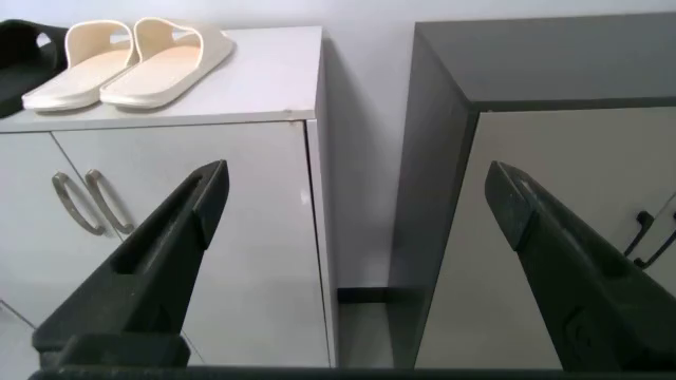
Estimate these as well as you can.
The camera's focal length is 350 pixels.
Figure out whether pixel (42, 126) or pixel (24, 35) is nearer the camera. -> pixel (42, 126)
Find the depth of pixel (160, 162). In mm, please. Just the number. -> 375
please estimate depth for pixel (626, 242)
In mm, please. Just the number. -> 439
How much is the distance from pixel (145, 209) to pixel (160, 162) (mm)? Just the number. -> 79
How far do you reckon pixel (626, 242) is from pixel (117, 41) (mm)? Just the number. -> 715
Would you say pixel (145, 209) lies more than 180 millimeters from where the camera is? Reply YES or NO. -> YES.
